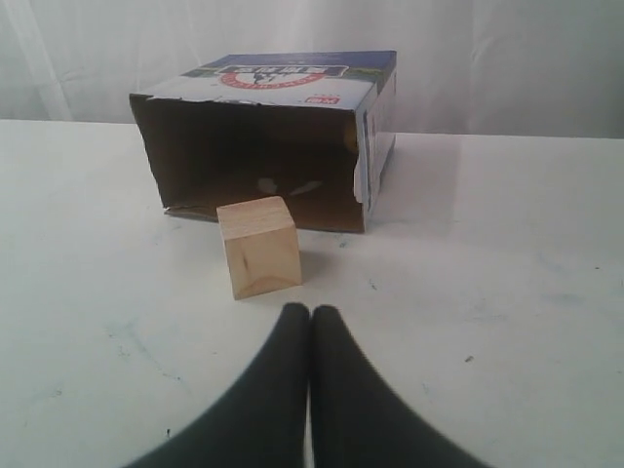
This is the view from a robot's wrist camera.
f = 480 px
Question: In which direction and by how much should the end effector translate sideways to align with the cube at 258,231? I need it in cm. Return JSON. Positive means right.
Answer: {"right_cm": -3.9}

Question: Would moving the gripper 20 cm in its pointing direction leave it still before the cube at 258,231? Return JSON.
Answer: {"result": true}

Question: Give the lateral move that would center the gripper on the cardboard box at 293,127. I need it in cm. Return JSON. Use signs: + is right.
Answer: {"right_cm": -1.2}

